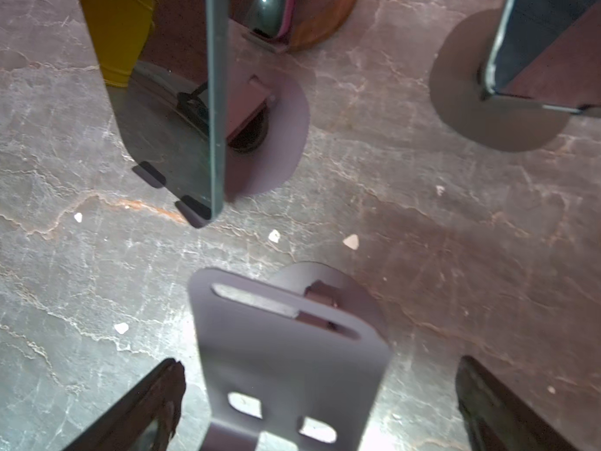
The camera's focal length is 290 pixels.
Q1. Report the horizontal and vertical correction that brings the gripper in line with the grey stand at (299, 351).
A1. left: 3 mm; up: 15 mm

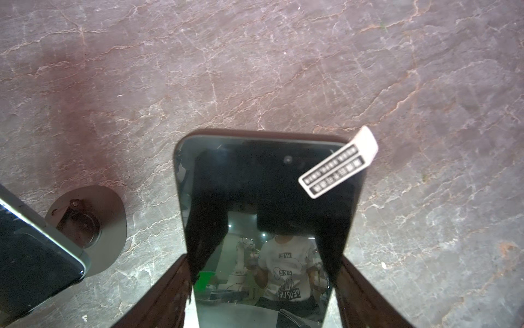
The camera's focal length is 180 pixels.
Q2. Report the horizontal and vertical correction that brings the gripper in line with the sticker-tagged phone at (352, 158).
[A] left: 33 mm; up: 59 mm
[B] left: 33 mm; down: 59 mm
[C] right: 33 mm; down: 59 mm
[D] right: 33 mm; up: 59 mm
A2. D

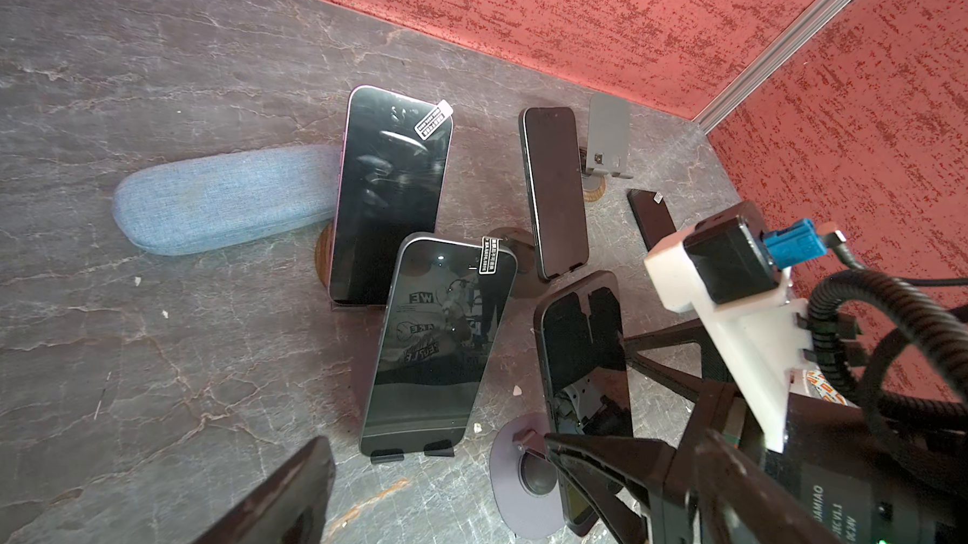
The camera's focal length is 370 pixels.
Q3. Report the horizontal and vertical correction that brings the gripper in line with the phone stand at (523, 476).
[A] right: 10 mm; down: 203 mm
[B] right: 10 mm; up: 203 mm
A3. A

